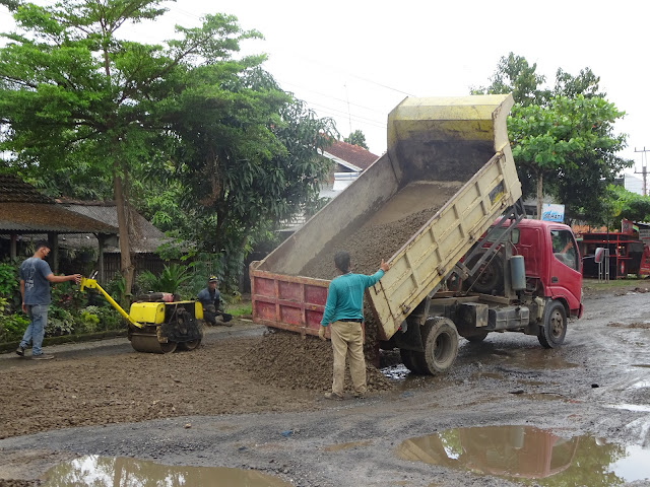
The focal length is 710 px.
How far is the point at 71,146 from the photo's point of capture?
42.4ft

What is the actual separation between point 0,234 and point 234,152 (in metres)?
4.66

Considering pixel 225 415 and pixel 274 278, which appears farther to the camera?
pixel 274 278

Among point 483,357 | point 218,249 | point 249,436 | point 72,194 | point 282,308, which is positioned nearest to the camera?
point 249,436

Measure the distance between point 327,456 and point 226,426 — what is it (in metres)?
1.30

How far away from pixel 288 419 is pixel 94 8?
29.7 ft

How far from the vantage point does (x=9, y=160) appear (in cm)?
1306

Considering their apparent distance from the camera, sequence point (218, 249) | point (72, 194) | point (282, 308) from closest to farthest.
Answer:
1. point (282, 308)
2. point (218, 249)
3. point (72, 194)

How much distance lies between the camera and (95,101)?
39.1 ft

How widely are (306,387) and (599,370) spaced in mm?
4118

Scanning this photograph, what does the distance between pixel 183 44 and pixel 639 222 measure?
24548mm

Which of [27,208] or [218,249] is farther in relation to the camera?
[218,249]

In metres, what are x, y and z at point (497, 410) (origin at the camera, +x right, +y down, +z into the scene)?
(1.77, 1.72, 7.34)

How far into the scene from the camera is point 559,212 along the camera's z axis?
2386cm

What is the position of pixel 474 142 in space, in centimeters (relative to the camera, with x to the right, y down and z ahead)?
(226, -152, 1075)

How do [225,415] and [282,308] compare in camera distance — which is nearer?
[225,415]

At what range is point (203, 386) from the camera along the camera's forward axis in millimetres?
8367

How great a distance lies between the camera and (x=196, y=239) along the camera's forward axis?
17.2 metres

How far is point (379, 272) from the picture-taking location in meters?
8.12

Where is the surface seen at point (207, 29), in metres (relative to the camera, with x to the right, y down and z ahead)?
(-2.11, -3.84, 12.79)

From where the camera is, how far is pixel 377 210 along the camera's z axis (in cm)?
1107

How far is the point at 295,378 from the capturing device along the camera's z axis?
8.63 m

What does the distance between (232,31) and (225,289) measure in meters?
7.21
